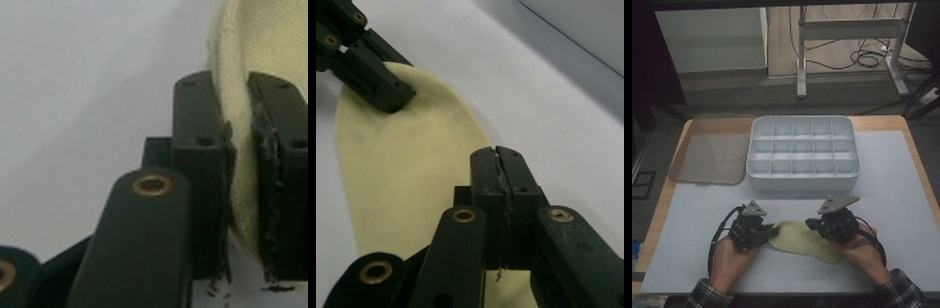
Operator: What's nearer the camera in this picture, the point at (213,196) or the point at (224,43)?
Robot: point at (213,196)
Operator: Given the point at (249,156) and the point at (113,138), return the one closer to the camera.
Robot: point at (249,156)
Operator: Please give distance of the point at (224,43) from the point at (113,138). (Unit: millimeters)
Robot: 35
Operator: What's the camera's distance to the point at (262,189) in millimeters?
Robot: 85
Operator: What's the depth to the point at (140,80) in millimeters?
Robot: 124
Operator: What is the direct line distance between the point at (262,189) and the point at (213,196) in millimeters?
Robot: 12
